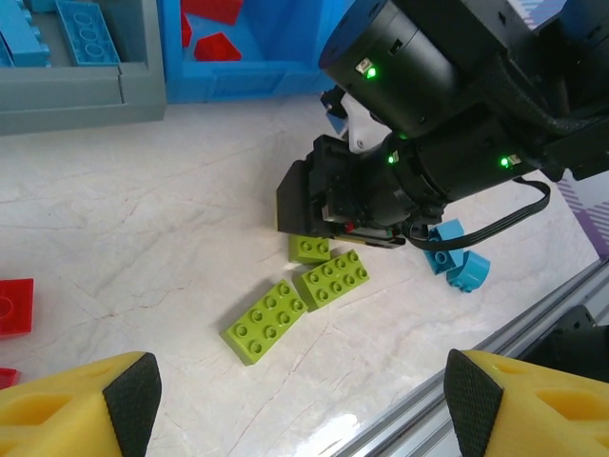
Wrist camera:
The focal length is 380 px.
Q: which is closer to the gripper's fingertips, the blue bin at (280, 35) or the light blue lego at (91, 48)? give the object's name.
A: The light blue lego
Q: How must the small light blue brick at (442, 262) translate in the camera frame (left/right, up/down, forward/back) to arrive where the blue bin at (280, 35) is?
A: Left 17.2 centimeters, up 23.4 centimeters, back 1.4 centimeters
